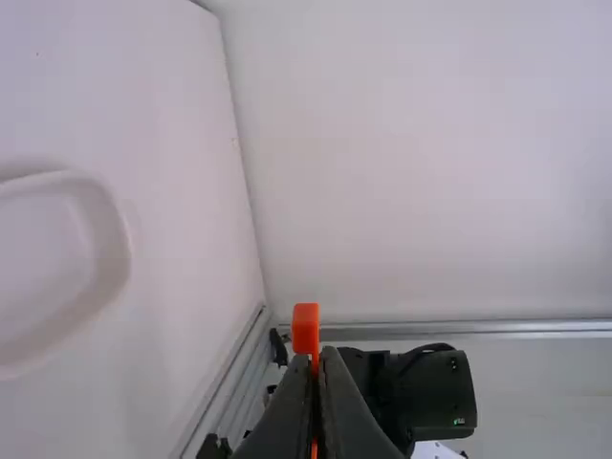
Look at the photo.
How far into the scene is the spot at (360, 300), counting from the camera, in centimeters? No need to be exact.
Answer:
98
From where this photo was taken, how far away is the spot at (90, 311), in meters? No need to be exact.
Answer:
0.37
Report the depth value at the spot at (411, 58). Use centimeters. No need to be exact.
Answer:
78
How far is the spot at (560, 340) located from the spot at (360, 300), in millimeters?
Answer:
502
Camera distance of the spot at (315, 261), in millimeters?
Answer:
968
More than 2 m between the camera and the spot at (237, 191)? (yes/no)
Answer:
no
